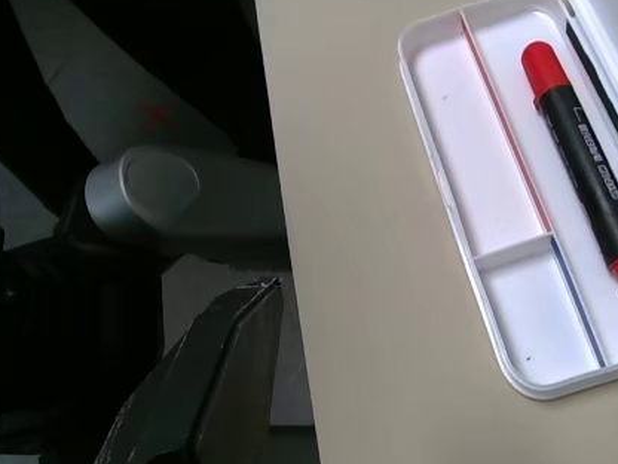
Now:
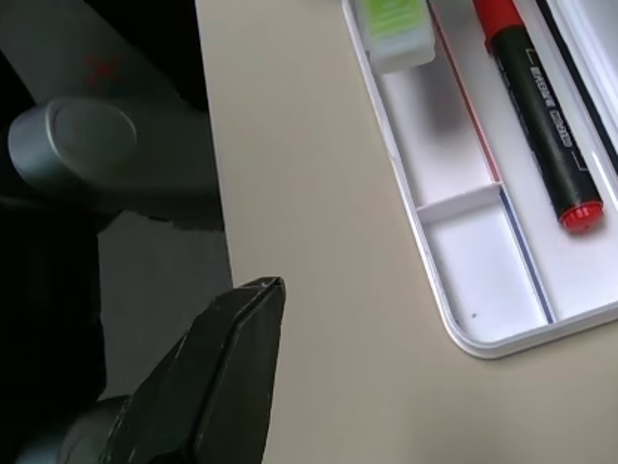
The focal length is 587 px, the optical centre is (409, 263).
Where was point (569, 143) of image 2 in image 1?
[617, 195]
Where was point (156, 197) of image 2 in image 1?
[216, 241]
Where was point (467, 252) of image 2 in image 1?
[521, 298]
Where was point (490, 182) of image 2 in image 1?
[542, 232]
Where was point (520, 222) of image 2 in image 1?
[572, 270]
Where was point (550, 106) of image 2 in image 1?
[598, 161]
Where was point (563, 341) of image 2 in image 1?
[615, 384]
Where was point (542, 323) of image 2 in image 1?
[595, 367]
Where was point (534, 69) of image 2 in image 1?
[581, 126]
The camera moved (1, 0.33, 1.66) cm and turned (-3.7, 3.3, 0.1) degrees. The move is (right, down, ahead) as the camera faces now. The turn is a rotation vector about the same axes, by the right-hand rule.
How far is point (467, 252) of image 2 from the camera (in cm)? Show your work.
In image 1: (521, 298)
Lens distortion: small
Corrected for the turn = (521, 298) rotated by (3.7, -3.3, -0.1) degrees = (486, 260)
Shift in x = 486 - 467 = 19 px
Pixels from centre = 486 - 409 = 77 px
Depth = (focal length * move right - pixels from centre * move ahead) / shift = (587 * 1 - 77 * 1.66) / 19 = (587 - 127.82) / 19 = 459.18 / 19 = 24.2 cm
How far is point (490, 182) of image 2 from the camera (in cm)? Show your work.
In image 1: (542, 232)
Lens distortion: small
Corrected for the turn = (542, 232) rotated by (3.7, -3.3, -0.1) degrees = (507, 194)
Shift in x = 507 - 490 = 17 px
Pixels from centre = 507 - 409 = 98 px
Depth = (focal length * move right - pixels from centre * move ahead) / shift = (587 * 1 - 98 * 1.66) / 17 = (587 - 162.68) / 17 = 424.32 / 17 = 25.0 cm
